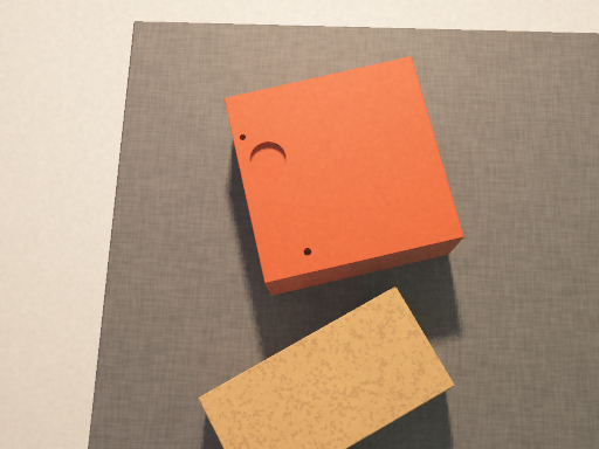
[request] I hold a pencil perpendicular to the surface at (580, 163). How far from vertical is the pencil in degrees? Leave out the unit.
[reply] 0
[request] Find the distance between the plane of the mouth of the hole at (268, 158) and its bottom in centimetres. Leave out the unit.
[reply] 0.5
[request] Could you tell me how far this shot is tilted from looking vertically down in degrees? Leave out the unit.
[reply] 14
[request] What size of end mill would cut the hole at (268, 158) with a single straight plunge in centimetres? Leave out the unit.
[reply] 3.1
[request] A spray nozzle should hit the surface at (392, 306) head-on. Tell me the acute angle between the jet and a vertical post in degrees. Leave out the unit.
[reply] 0
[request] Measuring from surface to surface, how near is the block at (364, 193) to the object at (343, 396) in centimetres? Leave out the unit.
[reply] 2.3
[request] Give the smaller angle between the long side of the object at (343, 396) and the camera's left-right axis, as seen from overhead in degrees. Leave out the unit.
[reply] 29
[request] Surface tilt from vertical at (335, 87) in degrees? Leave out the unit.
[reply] 90
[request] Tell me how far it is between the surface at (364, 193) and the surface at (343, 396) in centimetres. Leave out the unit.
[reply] 16.8
